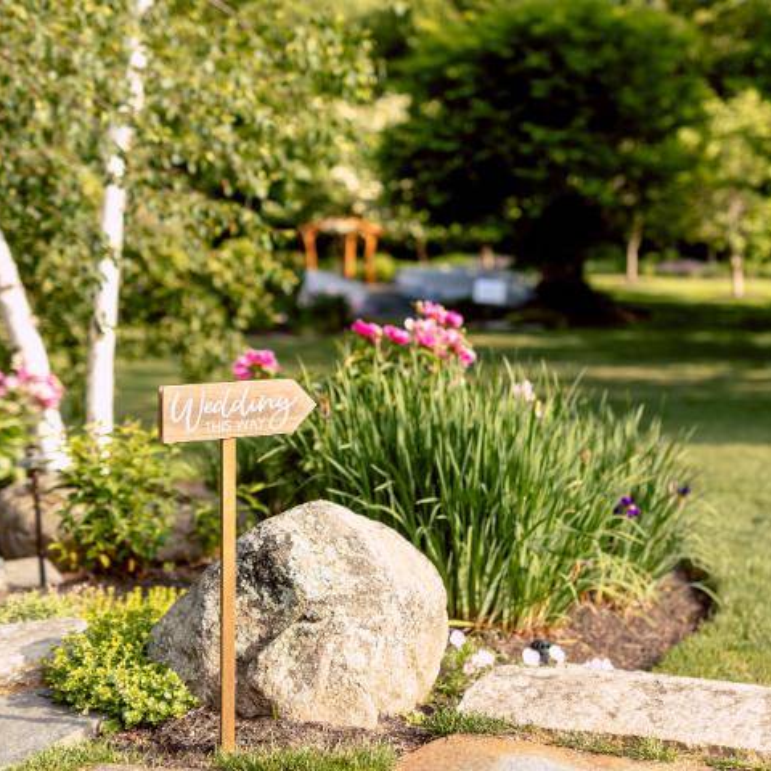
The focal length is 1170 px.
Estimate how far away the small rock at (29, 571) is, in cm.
614.5
